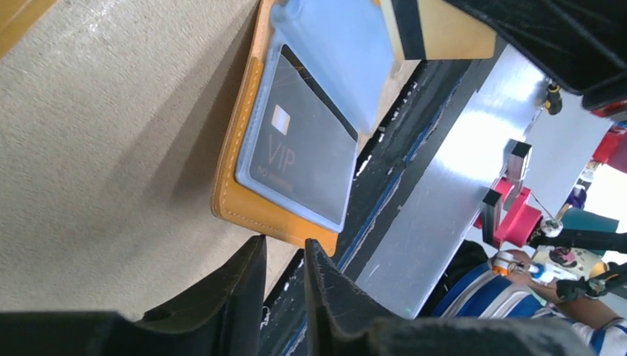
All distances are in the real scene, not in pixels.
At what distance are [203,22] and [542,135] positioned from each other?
106.31 inches

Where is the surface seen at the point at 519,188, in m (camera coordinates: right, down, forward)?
(0.495, 0.025, 0.865)

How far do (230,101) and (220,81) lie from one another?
0.010 m

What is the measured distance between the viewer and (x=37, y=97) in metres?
0.095

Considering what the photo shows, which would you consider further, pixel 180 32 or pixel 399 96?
pixel 399 96

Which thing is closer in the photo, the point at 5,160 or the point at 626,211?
the point at 5,160

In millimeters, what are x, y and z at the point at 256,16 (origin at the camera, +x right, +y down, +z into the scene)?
(-22, -62, 137)

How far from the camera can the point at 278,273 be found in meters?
0.240

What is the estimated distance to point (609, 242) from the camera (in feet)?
2.850

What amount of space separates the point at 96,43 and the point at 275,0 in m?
0.066

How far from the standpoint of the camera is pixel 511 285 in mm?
932

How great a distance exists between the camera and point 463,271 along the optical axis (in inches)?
39.20

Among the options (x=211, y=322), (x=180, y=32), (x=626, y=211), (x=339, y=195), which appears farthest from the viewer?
(x=626, y=211)

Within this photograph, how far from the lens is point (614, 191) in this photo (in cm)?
234.4

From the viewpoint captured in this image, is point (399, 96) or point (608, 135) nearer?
point (399, 96)

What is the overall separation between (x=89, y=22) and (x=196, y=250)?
0.106 metres

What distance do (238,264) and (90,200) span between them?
58 millimetres

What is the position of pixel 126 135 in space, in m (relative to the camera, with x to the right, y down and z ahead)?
(-0.063, -0.014, 0.119)

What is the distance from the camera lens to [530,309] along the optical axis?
888mm

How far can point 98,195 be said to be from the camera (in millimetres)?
120

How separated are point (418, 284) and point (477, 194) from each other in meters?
0.194

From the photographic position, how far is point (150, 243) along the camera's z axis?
0.146 meters

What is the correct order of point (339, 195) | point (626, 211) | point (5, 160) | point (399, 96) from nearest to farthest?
point (5, 160) → point (339, 195) → point (399, 96) → point (626, 211)
